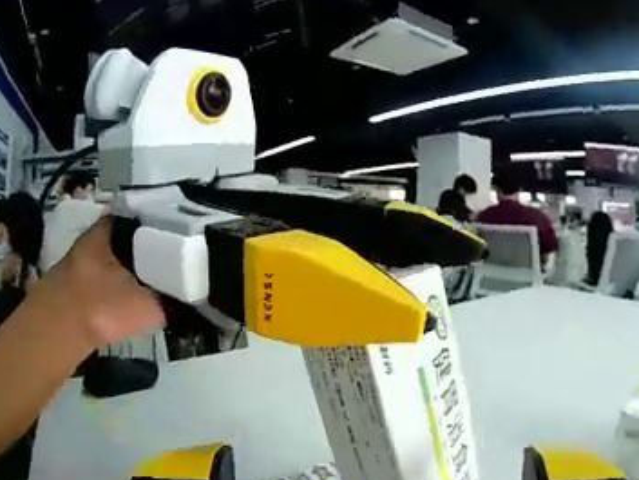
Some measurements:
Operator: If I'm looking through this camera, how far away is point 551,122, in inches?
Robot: Looks like 179.3 inches.
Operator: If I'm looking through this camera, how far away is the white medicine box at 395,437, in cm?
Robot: Looks like 9.9 centimeters.
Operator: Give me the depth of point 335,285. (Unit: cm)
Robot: Roughly 8.9 centimeters.
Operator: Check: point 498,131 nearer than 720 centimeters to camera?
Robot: Yes
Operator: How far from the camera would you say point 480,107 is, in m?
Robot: 4.715 meters, roughly.
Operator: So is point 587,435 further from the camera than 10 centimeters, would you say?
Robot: Yes
